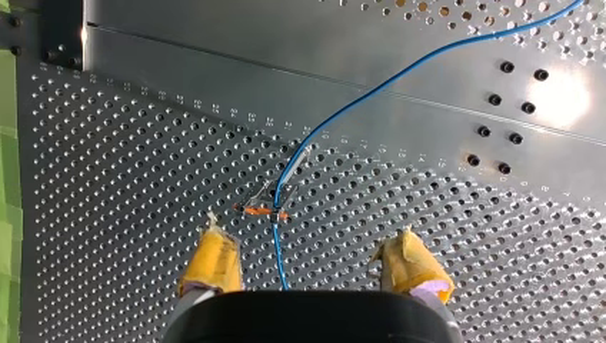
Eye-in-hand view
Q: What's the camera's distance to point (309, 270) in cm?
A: 49.8 centimetres
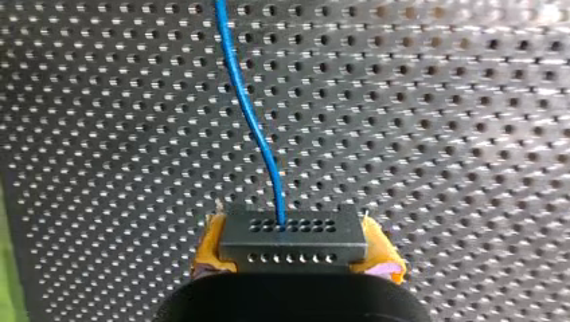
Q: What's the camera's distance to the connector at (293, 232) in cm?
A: 12.4 centimetres
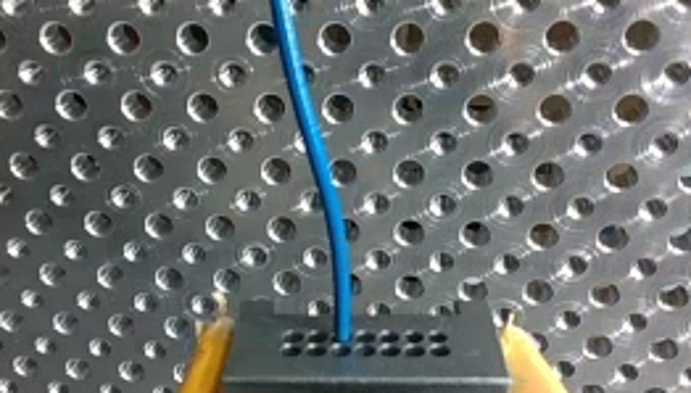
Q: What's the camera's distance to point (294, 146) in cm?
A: 23.6 centimetres
